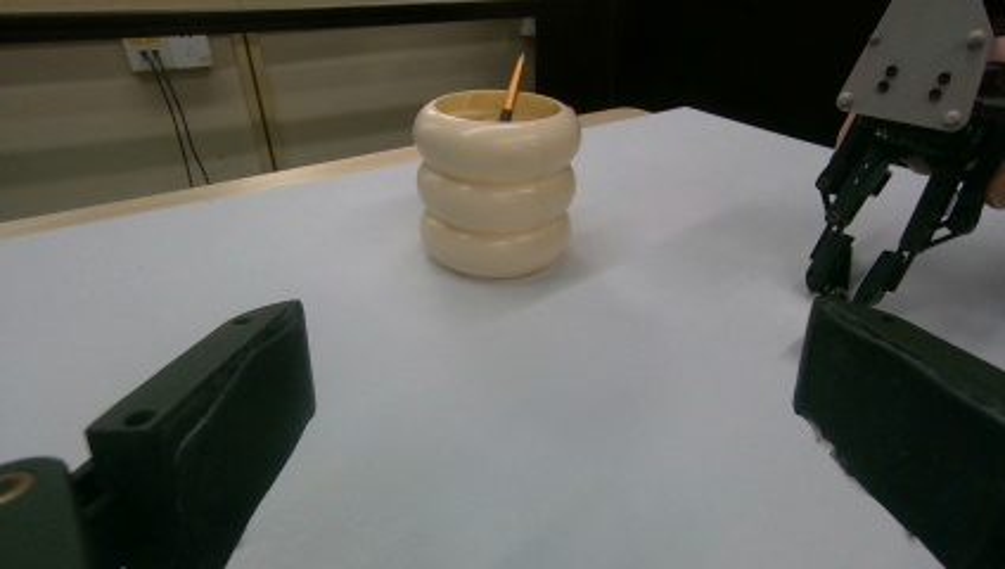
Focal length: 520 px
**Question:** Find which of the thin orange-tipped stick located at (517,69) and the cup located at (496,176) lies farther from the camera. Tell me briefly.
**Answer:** The thin orange-tipped stick is further.

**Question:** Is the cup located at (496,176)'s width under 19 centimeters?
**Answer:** Yes.

